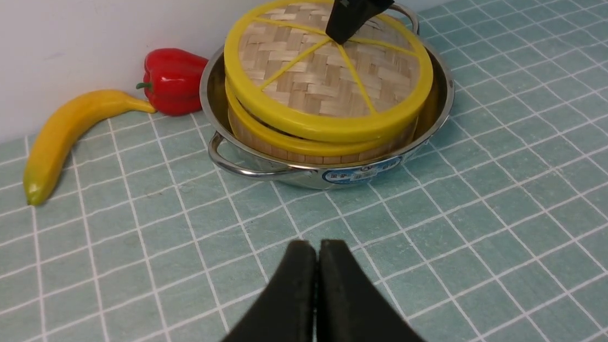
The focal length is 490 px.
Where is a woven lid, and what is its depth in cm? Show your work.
Pixel: (336, 93)
Edge pixels: (226, 39), (423, 101)
Size in the image = √((423 − 226)² + (101 − 39)²) = 207 px
True size ≈ 21.5 cm
Distance = focal length × true size ÷ size in the image = 490 × 21.5 ÷ 207 = 50.9 cm
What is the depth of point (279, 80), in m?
0.49
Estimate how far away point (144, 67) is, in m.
0.61
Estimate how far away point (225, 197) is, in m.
0.52
